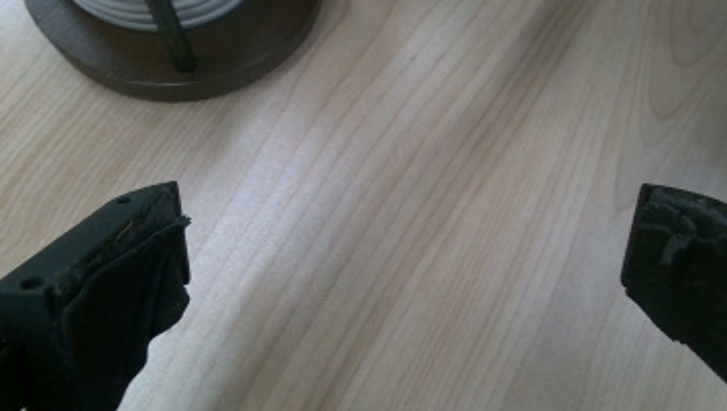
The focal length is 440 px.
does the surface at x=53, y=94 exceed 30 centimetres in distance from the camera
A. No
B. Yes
A
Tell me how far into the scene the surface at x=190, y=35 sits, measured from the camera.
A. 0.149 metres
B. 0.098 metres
A
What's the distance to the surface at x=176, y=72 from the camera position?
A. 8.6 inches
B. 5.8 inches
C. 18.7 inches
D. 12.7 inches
B
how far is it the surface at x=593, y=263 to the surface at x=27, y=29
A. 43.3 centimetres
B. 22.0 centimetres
B
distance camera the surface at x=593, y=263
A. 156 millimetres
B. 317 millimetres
A
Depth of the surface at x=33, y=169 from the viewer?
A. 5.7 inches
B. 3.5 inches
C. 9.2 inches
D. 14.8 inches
A
